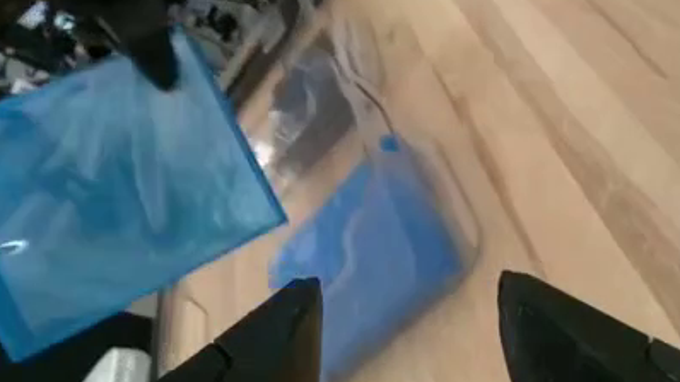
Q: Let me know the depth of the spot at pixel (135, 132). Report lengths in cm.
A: 32.6
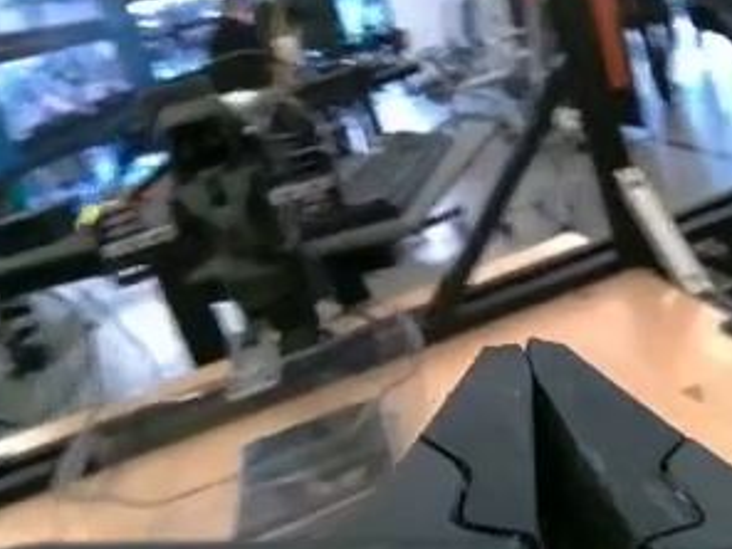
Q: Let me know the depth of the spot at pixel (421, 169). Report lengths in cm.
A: 116.7
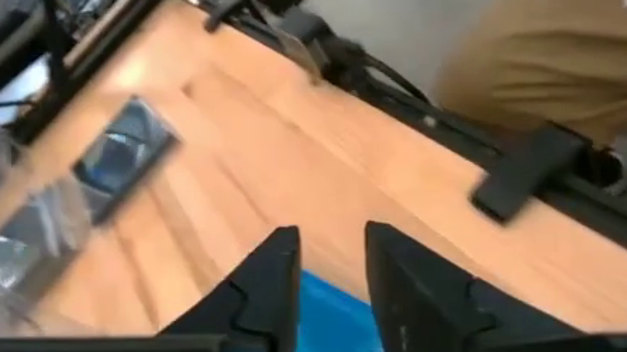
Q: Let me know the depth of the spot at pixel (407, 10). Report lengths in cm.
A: 162.2
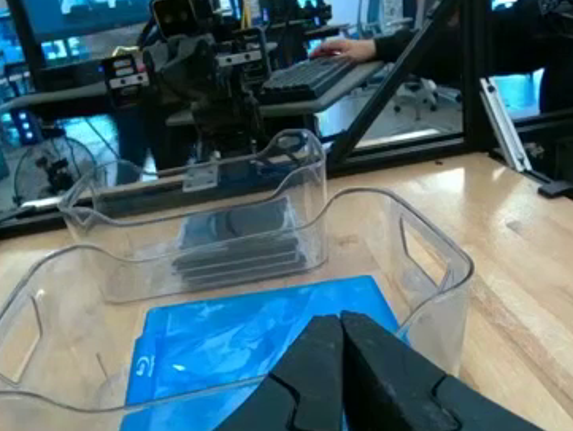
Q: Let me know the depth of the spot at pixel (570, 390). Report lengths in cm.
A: 30.4
